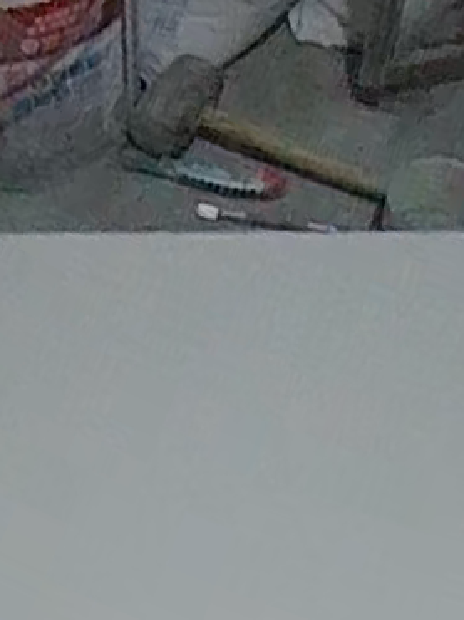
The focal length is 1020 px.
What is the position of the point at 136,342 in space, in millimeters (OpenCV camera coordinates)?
(-62, 21, 667)

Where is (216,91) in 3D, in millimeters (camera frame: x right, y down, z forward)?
(-17, -238, 1108)

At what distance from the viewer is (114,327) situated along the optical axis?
0.662 meters

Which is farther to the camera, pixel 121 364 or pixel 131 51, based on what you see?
pixel 131 51

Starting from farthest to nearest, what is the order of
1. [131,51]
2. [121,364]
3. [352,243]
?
[131,51] → [121,364] → [352,243]

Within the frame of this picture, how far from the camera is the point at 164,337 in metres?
0.658

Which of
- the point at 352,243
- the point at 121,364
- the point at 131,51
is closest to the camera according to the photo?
the point at 352,243

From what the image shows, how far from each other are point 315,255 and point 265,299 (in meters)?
0.044

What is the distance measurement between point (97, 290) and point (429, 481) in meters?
0.234

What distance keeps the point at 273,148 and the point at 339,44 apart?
0.186m

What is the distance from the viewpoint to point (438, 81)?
1.169 metres

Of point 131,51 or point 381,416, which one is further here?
point 131,51

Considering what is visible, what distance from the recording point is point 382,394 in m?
0.628

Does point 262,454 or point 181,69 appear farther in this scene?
point 181,69

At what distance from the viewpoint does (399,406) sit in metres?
0.624

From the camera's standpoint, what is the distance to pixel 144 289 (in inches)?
25.35

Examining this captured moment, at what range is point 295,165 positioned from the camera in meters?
1.105

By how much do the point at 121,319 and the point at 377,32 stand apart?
2.166ft

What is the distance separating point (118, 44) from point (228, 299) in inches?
20.43

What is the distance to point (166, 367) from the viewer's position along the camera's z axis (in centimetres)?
66.9

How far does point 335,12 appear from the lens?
3.889 ft

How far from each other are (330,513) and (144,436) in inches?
5.32

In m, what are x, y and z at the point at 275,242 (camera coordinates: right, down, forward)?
(0.026, -0.041, 0.612)
